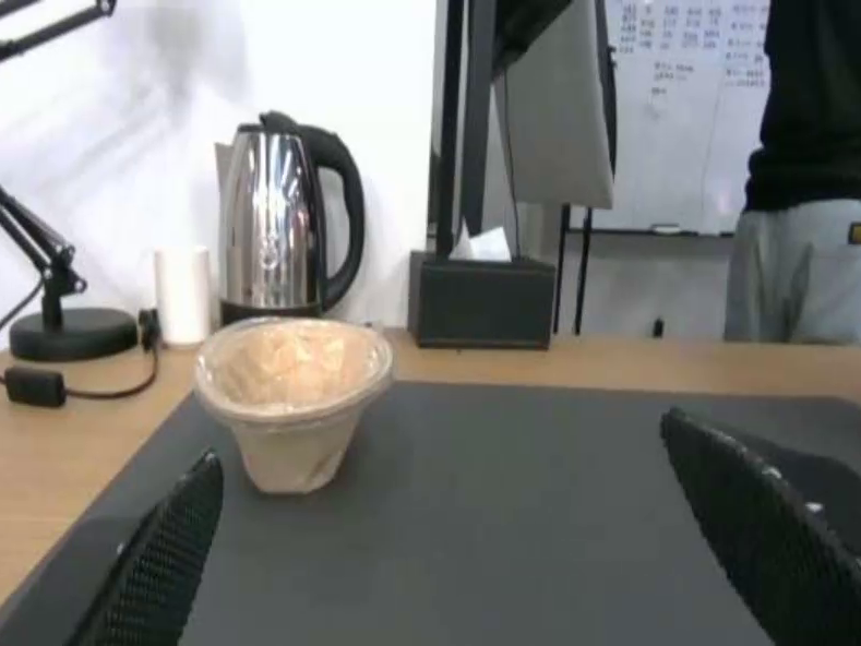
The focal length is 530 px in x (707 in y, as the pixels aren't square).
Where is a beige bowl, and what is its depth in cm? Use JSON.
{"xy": [291, 383], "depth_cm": 47.2}
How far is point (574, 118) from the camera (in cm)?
171.2
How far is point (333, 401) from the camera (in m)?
0.321
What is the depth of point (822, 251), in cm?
101.3
